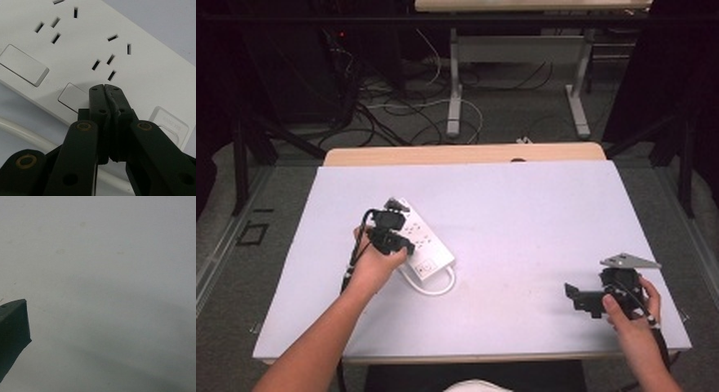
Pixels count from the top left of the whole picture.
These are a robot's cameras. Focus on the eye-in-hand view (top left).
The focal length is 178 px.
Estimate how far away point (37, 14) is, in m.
0.12
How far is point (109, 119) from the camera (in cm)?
7.8
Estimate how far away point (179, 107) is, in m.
0.12
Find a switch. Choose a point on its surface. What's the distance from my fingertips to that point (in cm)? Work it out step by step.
Where the fingertips would meet: pixel (107, 101), depth ≈ 11.2 cm
Switch: pixel (72, 97), depth ≈ 11.3 cm
Ahead = object depth - fingertip depth = 11.3 - 11.2 = 0.1 cm
Right of the fingertips ≈ -2.2 cm
Down from the fingertips ≈ -0.2 cm
Straight-line distance = sqrt(ahead^2 + right^2 + down^2) = sqrt(0.1^2 + (-2.2)^2 + (-0.2)^2) = 2.2 cm
